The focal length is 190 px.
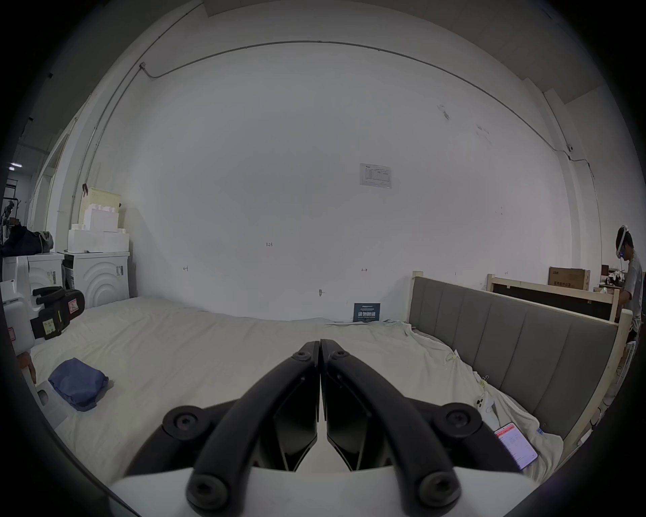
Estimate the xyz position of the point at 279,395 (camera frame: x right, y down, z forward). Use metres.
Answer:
(-0.016, 0.049, 0.057)

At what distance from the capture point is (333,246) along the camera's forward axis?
1.19 metres

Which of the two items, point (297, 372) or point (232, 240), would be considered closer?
point (297, 372)

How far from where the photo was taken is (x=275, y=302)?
3.865 feet

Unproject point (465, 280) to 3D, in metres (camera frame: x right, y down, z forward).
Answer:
(1.120, 0.169, 1.240)

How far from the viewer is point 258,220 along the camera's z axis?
116.7 cm

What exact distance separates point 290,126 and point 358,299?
1.31 m

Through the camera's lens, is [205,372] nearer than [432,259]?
Yes

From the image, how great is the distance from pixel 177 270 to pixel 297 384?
4.975 ft

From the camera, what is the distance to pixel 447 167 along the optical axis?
1210mm

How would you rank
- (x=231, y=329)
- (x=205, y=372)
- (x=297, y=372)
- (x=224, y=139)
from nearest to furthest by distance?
1. (x=297, y=372)
2. (x=205, y=372)
3. (x=231, y=329)
4. (x=224, y=139)

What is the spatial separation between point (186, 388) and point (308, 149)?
1.40m

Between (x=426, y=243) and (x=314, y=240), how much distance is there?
782mm

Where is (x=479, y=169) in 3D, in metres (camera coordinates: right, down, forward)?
(1.414, -0.811, 1.224)

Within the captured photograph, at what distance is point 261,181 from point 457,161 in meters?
1.57

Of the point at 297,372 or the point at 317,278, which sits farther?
the point at 317,278

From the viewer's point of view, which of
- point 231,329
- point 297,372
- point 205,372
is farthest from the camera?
point 231,329

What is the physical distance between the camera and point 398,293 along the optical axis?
121.4cm

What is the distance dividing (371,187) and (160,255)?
5.427 feet

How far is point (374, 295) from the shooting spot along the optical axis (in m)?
1.21

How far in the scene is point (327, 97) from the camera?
115.2 centimetres

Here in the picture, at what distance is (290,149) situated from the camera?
45.65 inches

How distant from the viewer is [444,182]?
3.976 feet
